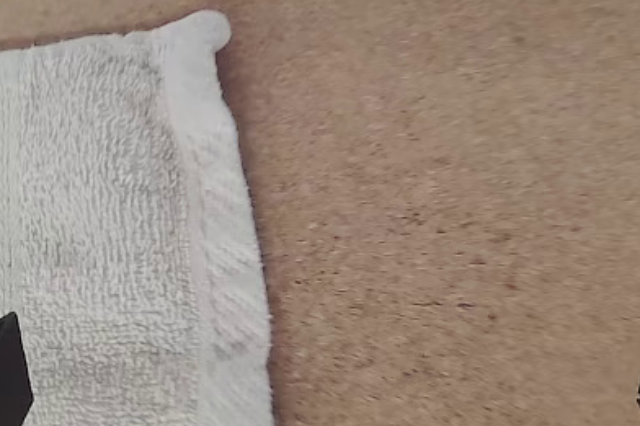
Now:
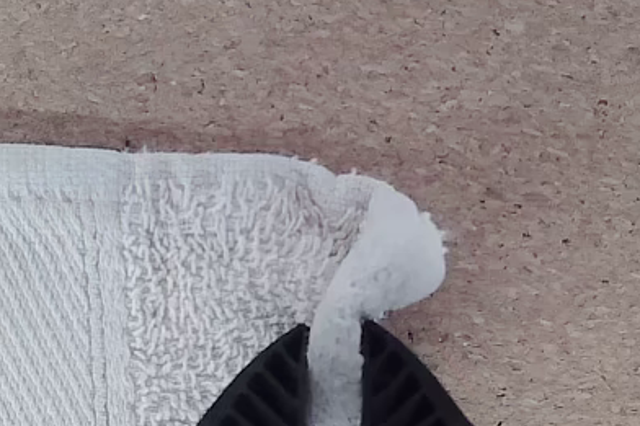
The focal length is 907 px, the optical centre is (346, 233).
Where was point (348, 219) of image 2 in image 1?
[130, 51]
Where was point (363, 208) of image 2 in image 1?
[140, 43]
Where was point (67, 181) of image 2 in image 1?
out of view
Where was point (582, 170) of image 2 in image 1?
out of view
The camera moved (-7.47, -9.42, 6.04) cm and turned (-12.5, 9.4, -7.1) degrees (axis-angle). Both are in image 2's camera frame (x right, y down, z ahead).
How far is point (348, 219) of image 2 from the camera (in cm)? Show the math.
Same point in image 1: (130, 51)
Lens distortion: too large to triangulate
Depth by eye: about 12.5 cm
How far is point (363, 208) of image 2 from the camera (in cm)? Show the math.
Same point in image 1: (140, 43)
Lens distortion: too large to triangulate
Depth by eye: about 12.5 cm
